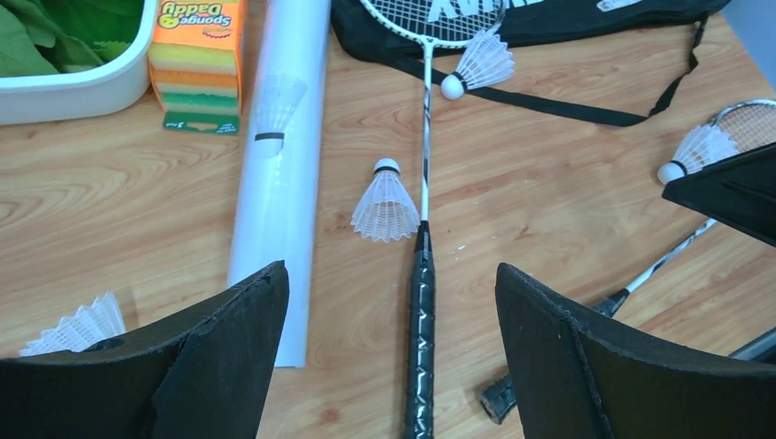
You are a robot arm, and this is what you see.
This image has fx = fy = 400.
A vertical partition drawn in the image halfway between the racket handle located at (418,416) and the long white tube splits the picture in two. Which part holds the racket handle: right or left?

right

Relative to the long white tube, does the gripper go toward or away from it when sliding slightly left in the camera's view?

toward

